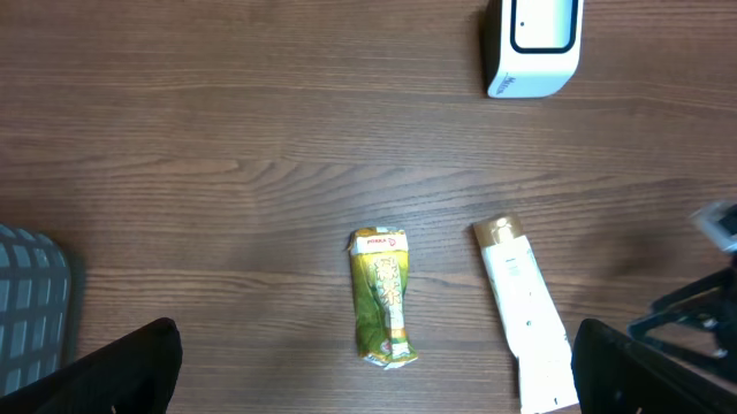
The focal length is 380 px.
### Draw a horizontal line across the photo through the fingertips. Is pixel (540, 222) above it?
Yes.

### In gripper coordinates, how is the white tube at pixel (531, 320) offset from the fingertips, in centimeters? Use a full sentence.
In the tool frame, the offset from the fingertips to the white tube at pixel (531, 320) is 16.3cm to the right, 19.6cm down and 21.9cm forward.

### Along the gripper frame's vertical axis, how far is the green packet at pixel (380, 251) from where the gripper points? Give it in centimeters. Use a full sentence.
The up/down move of the end effector in its own frame that lines it up with the green packet at pixel (380, 251) is 12.9cm down.

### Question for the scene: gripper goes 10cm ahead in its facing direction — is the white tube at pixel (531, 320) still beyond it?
yes

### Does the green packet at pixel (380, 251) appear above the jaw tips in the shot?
Yes.

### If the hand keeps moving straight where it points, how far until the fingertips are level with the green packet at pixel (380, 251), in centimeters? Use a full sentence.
Only counting the approach direction, the green packet at pixel (380, 251) is forward of the fingertip plane by 24.4cm.

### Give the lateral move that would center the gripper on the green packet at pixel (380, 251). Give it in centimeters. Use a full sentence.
Seen from the wrist camera, the green packet at pixel (380, 251) is offset from the fingertips by 1.0cm to the right.

